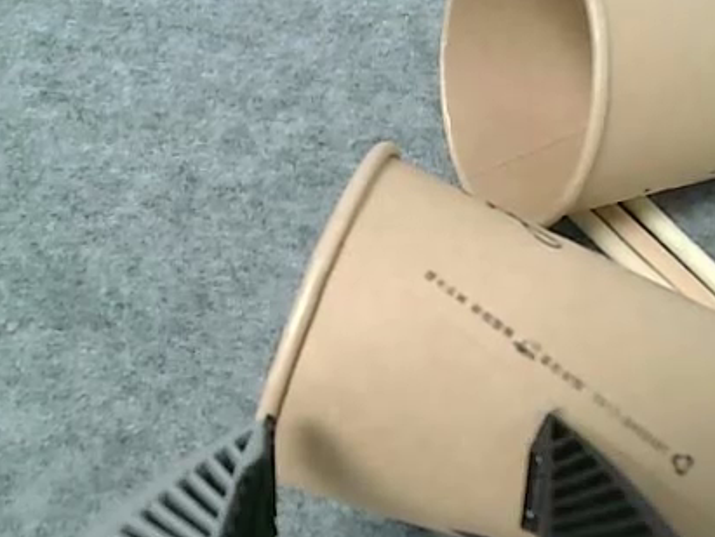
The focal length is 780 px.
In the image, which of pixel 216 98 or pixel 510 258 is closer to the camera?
pixel 510 258

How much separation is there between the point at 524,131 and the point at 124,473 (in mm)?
132

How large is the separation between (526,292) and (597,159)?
49mm

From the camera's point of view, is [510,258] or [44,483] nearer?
[510,258]

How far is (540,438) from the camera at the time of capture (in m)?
0.118

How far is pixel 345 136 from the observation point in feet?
0.752

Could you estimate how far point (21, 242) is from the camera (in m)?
0.211

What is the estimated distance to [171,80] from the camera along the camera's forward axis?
24.3cm

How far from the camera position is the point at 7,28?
0.257 meters

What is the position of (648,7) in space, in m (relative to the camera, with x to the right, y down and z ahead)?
(0.056, -0.050, 0.156)

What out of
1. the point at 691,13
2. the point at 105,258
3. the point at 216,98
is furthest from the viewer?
the point at 216,98

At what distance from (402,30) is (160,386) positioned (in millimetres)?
137

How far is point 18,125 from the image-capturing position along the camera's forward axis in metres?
0.234

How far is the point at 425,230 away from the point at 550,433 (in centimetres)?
3.8

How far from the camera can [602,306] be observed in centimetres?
12.9

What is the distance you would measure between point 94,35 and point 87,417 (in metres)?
0.132

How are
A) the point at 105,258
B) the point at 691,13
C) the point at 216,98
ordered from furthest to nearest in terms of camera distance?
the point at 216,98
the point at 105,258
the point at 691,13

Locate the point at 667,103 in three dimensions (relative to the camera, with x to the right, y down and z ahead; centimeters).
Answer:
(6.3, -3.3, 16.3)

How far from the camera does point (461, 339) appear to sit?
12.4 cm

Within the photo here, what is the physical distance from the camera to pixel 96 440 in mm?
180

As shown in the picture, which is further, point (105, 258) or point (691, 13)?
point (105, 258)

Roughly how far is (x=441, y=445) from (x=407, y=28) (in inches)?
6.50

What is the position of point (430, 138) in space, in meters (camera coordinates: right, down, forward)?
(0.021, -0.037, 0.228)
